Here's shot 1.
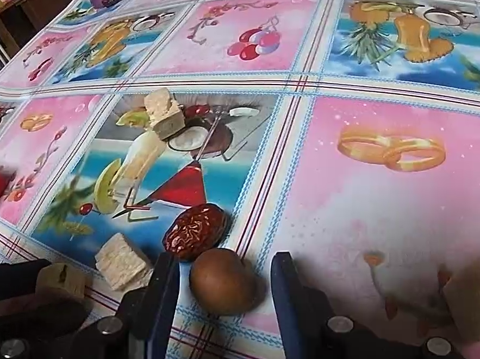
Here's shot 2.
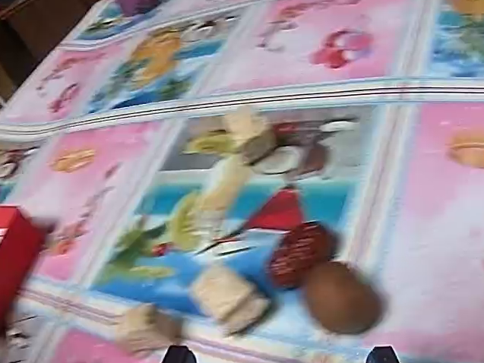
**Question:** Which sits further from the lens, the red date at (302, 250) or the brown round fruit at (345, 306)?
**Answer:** The red date

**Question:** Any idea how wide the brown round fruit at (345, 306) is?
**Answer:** Around 1.1 inches

